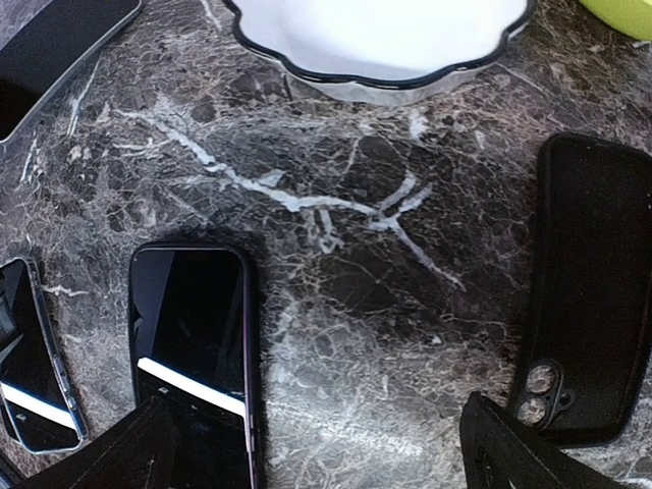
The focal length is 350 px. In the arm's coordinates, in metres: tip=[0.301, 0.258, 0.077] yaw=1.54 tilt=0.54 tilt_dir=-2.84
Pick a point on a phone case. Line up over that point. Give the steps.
Phone case: at (587, 328)
Spot straight below the gripper: (344, 364)
Offset right in the picture ≈ 0.118 m
Offset up in the picture ≈ 0.015 m
Picture right, in the arm's axes = (cos(yaw), sin(yaw)) = (cos(1.54), sin(1.54)) = (0.031, 1.000)
Picture up, in the arm's axes = (-sin(yaw), cos(yaw)) = (-1.000, 0.031)
Move = offset right × picture right + offset up × picture up = 0.118 × (0.031, 1.000) + 0.015 × (-1.000, 0.031) = (-0.011, 0.118) m
Goal = tip + move = (0.301, 0.258) + (-0.011, 0.118) = (0.290, 0.376) m
Length of the move = √((-0.011)² + 0.118²) = 0.119 m
Lined up to begin with (within 0.02 m)? 0.119 ≥ 0.02, so no
